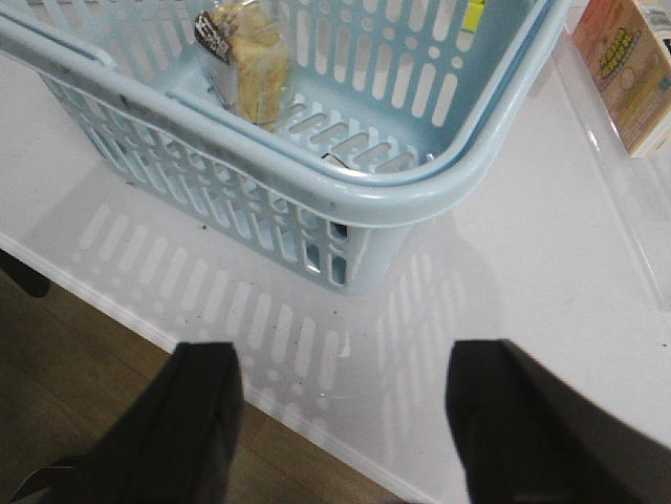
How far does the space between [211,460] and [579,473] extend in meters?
0.058

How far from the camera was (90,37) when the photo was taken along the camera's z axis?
37.9 cm

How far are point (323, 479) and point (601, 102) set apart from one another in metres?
0.870

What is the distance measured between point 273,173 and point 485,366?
0.139m

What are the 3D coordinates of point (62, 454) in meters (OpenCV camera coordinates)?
(-0.556, 0.441, 1.073)

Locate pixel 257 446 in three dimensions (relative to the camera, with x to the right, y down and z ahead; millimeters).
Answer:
(-154, 426, 1072)

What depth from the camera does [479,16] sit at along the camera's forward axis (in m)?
0.347

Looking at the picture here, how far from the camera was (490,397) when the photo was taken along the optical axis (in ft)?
0.317

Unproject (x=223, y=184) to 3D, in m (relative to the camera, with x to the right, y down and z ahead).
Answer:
(-0.067, -0.034, 0.319)

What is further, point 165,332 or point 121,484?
point 165,332

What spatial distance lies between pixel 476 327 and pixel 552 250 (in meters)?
0.095

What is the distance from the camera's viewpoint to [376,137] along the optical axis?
45.6 cm

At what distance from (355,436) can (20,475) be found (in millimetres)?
1022

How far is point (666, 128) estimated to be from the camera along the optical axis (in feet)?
1.390

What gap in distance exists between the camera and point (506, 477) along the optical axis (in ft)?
0.256

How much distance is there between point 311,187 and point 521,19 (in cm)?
19.4

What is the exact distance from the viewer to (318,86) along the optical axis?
0.472 meters

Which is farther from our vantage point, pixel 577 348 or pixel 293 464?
pixel 293 464

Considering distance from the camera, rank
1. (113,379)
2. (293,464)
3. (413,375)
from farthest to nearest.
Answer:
(113,379), (293,464), (413,375)

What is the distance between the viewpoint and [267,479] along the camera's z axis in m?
1.043

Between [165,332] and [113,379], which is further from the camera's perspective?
[113,379]

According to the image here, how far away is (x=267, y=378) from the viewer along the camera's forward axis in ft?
1.174

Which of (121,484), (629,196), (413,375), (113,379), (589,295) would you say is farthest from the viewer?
(113,379)
